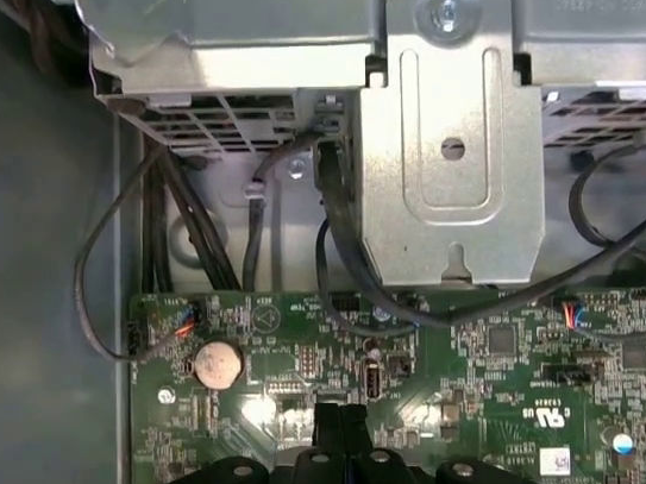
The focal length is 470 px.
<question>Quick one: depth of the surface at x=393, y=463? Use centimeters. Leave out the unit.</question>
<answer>11.0</answer>
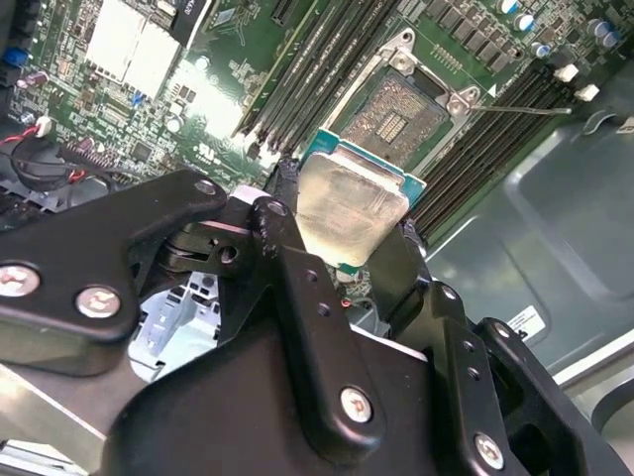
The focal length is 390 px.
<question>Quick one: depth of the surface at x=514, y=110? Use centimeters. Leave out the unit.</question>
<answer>25.1</answer>
